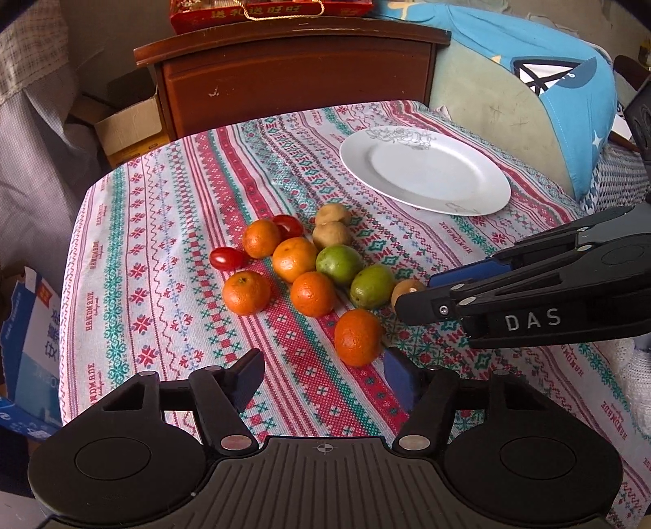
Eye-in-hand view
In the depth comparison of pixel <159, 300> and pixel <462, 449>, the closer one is pixel <462, 449>.
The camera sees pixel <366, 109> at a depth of 436mm.
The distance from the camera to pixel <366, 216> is 271mm.
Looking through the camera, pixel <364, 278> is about 197mm away.
